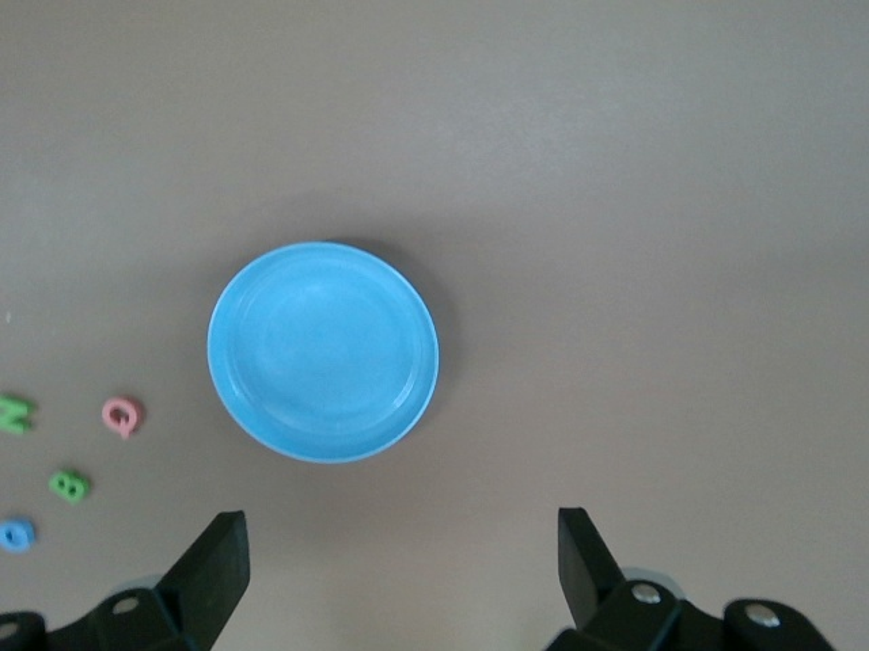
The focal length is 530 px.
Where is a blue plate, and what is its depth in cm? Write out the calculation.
Location: (323, 339)
Edge pixels: (208, 352), (437, 352)
Size in pixels = 437 − 208 = 229 px
True size ≈ 19.6 cm
Depth = focal length × true size ÷ size in pixels = 530 × 19.6 ÷ 229 = 45.4 cm
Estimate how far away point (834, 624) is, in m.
0.555
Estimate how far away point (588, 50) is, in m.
0.409
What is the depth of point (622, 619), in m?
0.097
